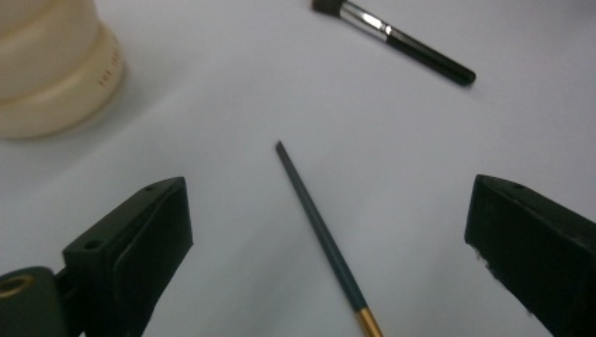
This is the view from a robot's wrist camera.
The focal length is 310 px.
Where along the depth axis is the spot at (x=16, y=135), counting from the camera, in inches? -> It's 7.1 inches away.
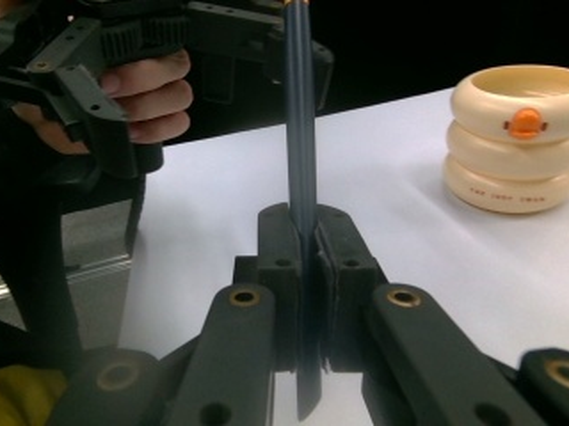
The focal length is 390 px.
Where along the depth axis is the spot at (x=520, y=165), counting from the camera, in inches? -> It's 11.7 inches away.
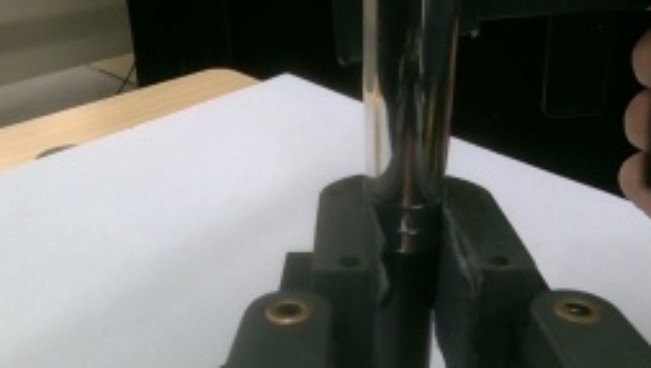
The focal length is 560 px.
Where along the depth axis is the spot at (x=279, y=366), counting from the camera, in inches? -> It's 2.1 inches away.
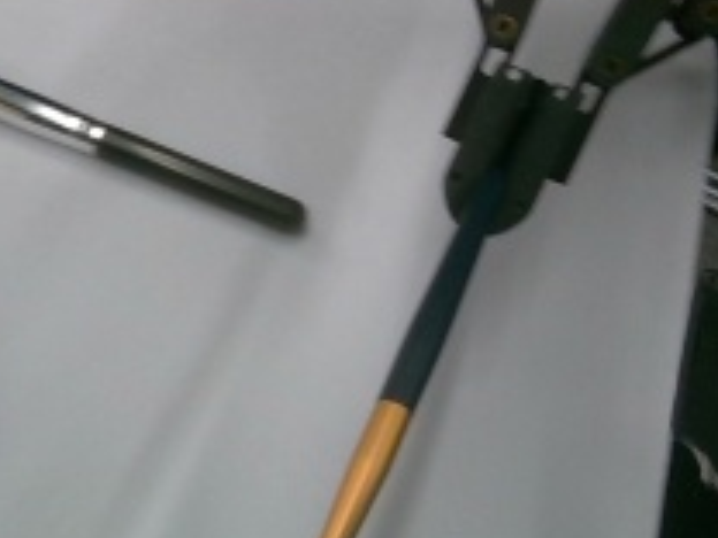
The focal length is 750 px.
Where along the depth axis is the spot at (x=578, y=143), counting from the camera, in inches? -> It's 7.6 inches away.
